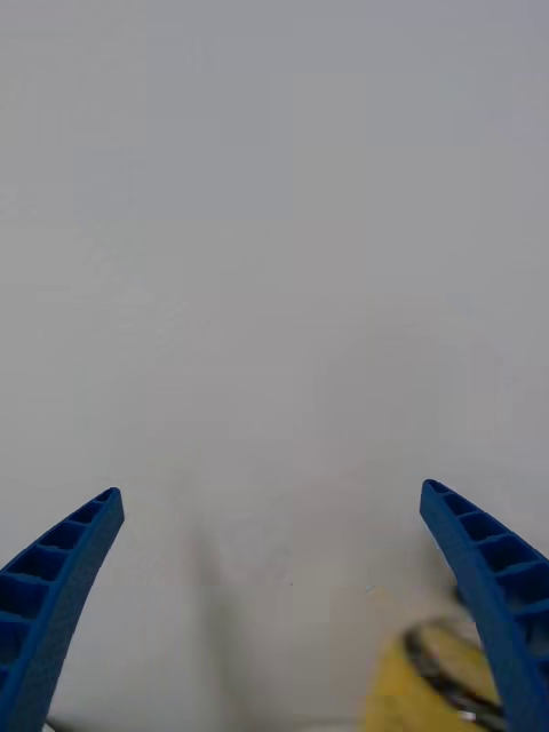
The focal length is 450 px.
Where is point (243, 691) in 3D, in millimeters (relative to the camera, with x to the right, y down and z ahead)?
(-15, 158, 216)

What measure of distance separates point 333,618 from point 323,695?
3.8 cm

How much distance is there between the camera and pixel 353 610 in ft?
0.686

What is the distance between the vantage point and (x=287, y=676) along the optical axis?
213mm

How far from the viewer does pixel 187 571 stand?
0.714 feet

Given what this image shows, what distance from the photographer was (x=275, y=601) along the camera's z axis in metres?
0.213

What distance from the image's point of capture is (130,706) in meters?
0.224

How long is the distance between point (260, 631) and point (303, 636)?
0.069ft

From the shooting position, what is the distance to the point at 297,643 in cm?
21.3

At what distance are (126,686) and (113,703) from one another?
12mm

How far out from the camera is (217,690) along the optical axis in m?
0.217

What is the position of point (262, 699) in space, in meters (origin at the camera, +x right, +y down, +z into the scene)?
(-0.005, 0.160, 0.214)

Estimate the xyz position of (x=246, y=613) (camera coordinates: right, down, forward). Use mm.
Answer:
(-13, 119, 215)

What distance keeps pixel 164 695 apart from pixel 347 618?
0.331ft

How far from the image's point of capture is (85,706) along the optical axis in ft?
0.751

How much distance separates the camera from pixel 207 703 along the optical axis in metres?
0.218

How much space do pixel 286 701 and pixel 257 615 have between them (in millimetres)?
43

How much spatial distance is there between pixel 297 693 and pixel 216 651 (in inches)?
1.70
